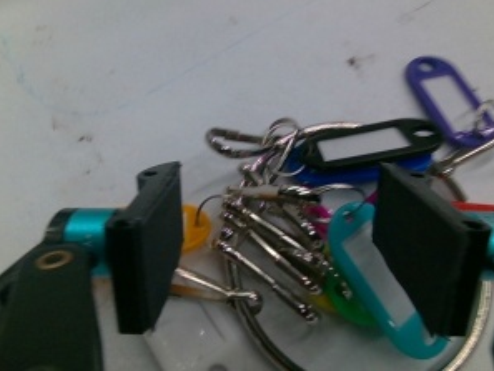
So how far away from us is the key tags at [370, 145] in this picture?
Answer:
12.3 cm
How long is the key tags at [370, 145] please?
Answer:
4.9 cm
